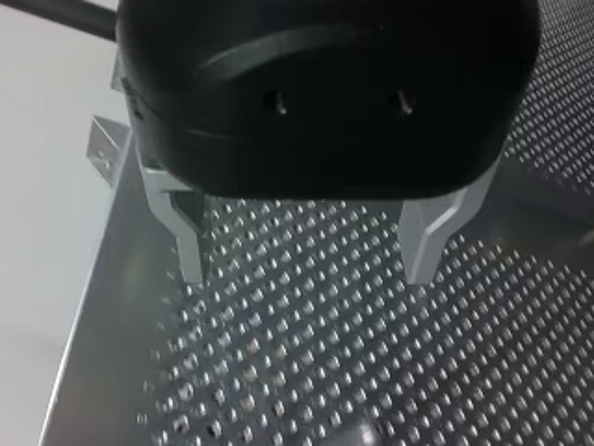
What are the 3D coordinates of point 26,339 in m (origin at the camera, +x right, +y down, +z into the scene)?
(-0.158, 0.068, 0.322)

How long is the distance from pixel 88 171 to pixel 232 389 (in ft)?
0.633

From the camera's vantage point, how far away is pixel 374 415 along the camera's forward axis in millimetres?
385

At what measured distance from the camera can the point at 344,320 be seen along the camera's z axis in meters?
0.417

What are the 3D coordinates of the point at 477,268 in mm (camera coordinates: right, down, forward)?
(160, 41, 509)

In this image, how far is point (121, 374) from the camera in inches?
12.98

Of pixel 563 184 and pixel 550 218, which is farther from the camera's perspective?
pixel 563 184

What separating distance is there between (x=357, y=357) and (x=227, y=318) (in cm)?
9.8

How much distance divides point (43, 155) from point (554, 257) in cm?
46.7

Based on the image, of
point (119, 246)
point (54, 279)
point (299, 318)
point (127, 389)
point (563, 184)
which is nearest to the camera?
point (127, 389)

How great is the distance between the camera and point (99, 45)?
492 mm

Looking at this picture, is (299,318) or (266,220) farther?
(266,220)

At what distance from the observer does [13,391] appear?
303mm

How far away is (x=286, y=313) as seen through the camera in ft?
1.317

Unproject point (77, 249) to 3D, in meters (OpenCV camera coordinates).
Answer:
(-0.147, 0.018, 0.370)

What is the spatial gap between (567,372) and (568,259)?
5.21 inches

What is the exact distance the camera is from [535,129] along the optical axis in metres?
0.685

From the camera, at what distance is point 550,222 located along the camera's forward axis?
590 mm

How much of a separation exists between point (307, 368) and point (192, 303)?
90mm

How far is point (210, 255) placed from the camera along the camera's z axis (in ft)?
1.318

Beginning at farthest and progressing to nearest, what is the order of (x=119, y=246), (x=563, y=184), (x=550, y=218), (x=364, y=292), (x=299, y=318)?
(x=563, y=184) → (x=550, y=218) → (x=364, y=292) → (x=299, y=318) → (x=119, y=246)

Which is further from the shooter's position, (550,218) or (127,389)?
(550,218)

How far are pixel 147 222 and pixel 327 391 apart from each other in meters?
0.172
